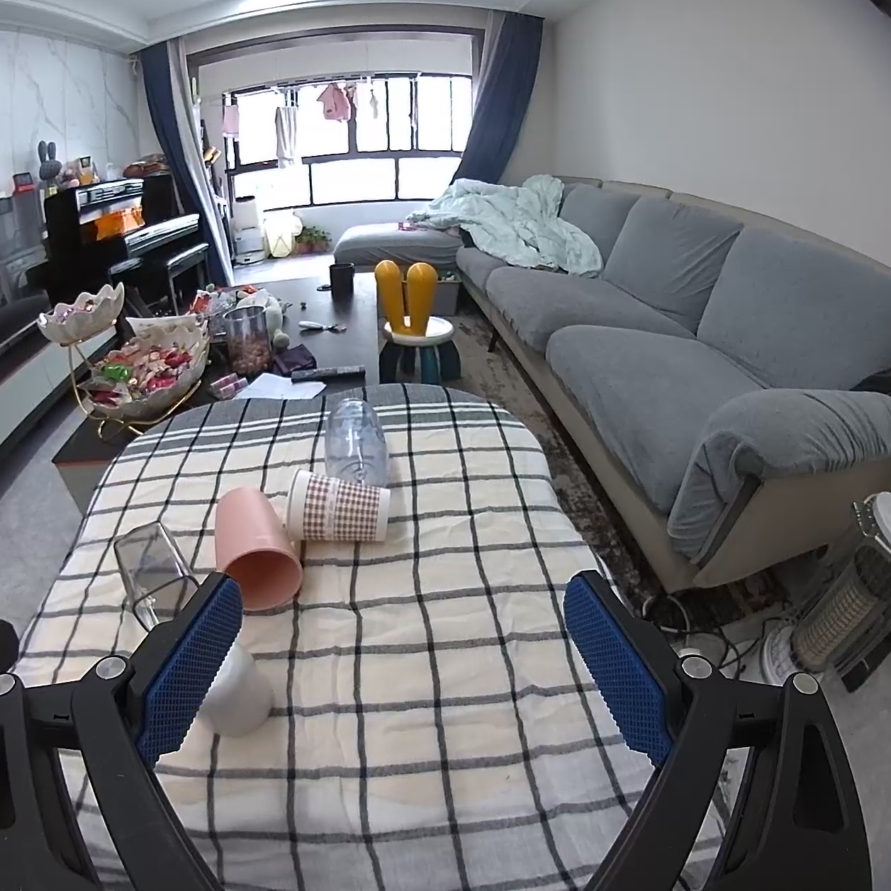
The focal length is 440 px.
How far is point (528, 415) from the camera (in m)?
1.53
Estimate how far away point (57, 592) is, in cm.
34.6
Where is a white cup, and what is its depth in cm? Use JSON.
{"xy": [240, 697], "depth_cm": 25.3}
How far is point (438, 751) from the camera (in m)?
0.26
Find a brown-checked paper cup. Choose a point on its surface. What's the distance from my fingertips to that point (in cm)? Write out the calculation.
Where the fingertips would meet: at (406, 577), depth ≈ 12.9 cm
Brown-checked paper cup: at (327, 508), depth ≈ 38.9 cm
Forward = object depth - fingertip depth = 38.9 - 12.9 = 26.0 cm
Right of the fingertips ≈ -6.9 cm
Down from the fingertips ≈ 1.0 cm
Distance = sqrt(forward^2 + right^2 + down^2) = sqrt(26.0^2 + (-6.9)^2 + 1.0^2) = 26.9 cm
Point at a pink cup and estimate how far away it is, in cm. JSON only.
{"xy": [252, 544], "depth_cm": 33.0}
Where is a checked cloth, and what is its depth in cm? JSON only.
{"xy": [441, 742], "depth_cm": 26.4}
